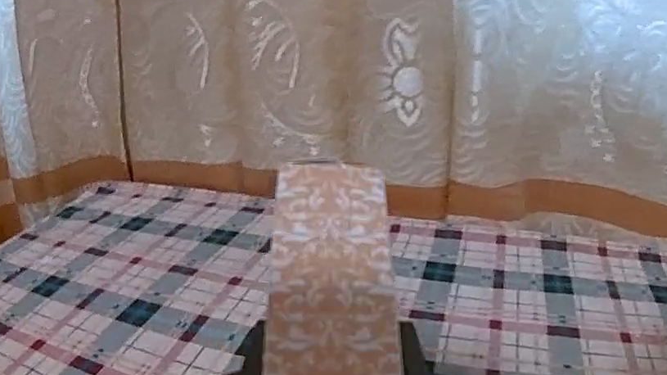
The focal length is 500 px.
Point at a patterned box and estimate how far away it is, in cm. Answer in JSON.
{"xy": [331, 348], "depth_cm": 8.9}
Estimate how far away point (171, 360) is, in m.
0.25
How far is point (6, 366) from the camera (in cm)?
23.2
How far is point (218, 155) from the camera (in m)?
0.45
